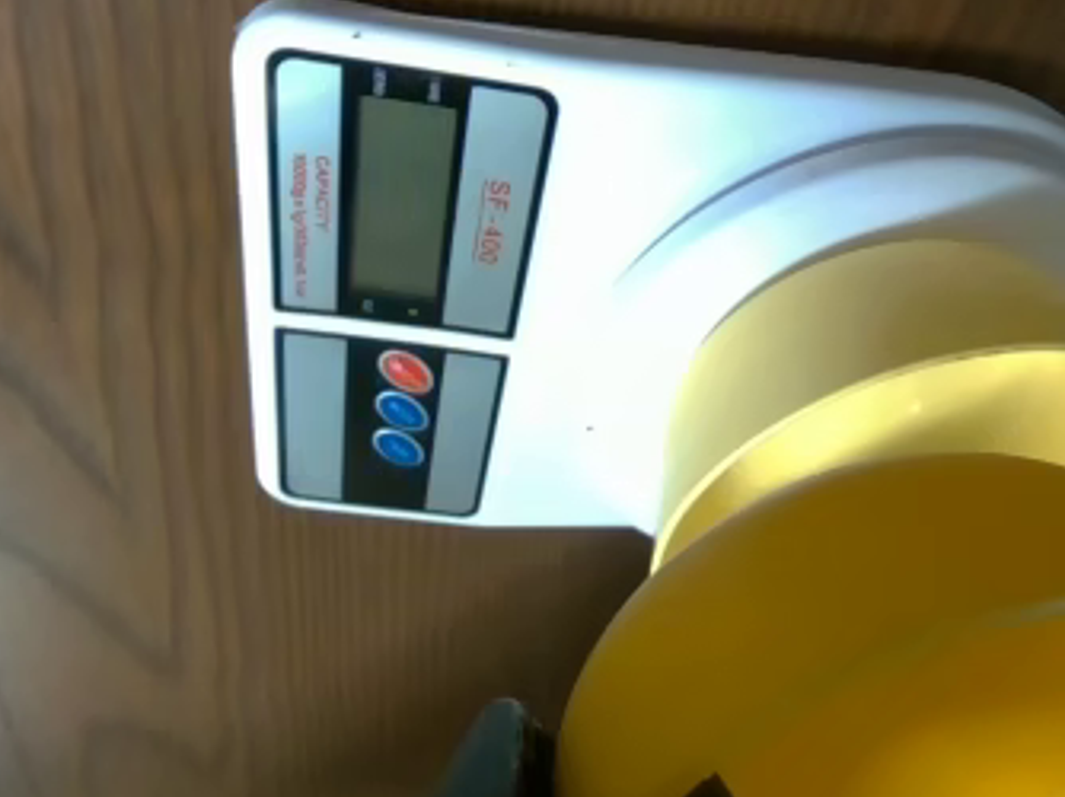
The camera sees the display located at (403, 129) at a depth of 8.0 in.
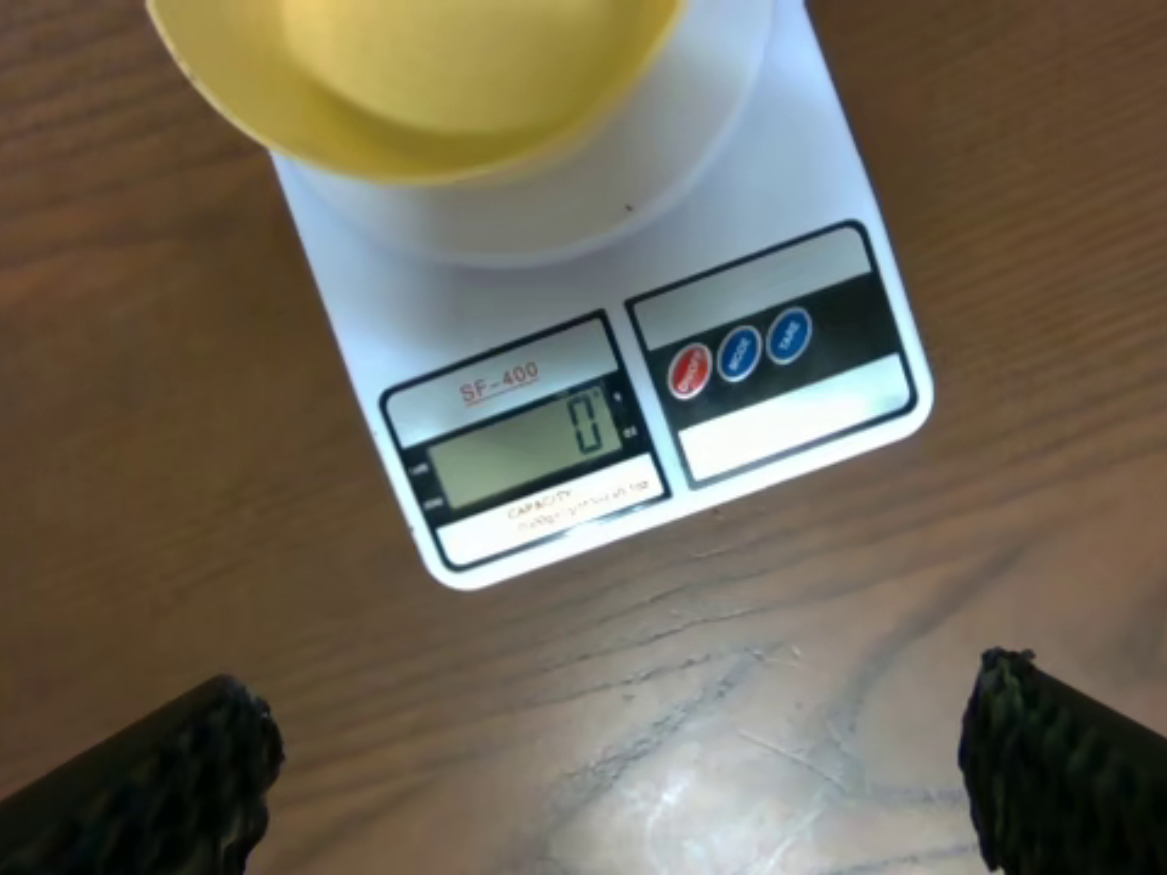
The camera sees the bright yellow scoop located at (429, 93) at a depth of 7.9 in.
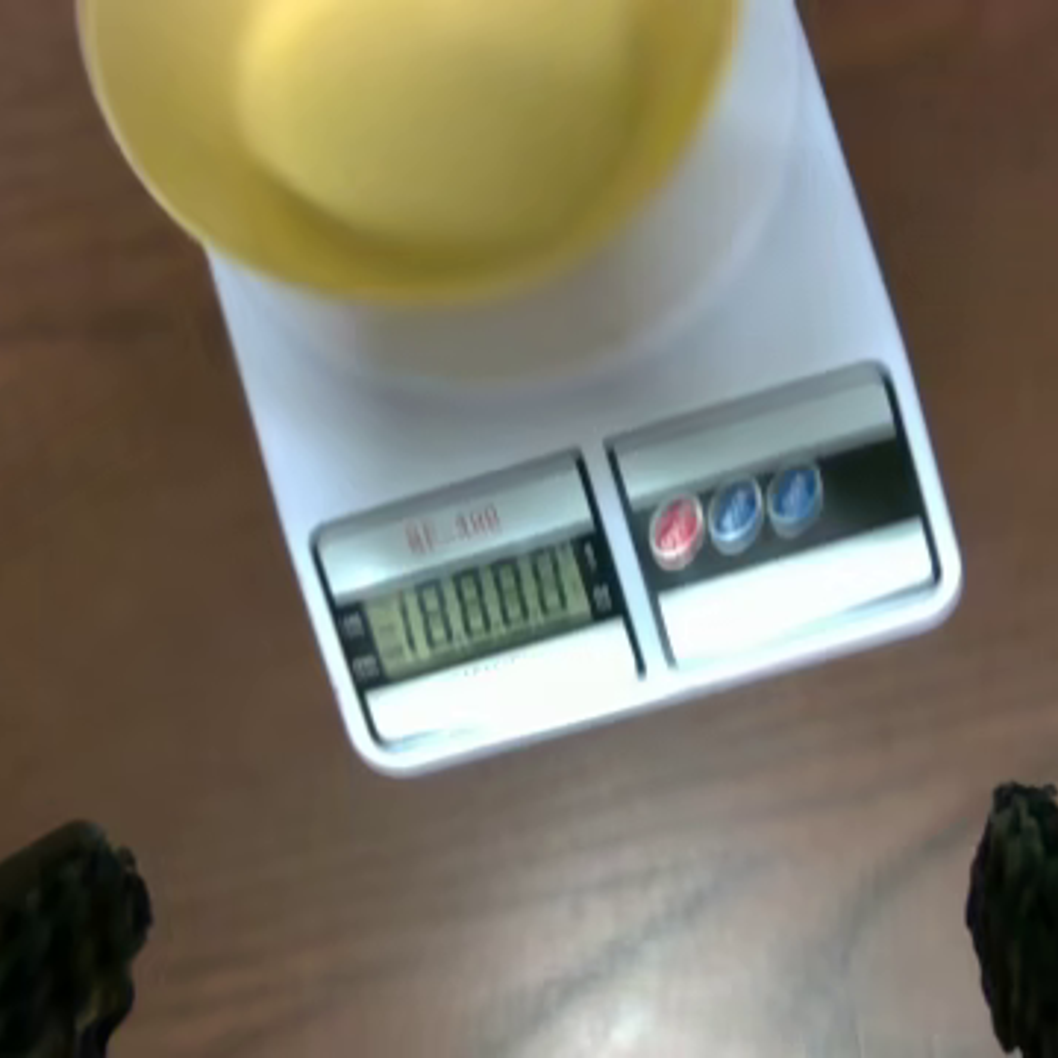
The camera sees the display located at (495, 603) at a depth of 9.0 in.
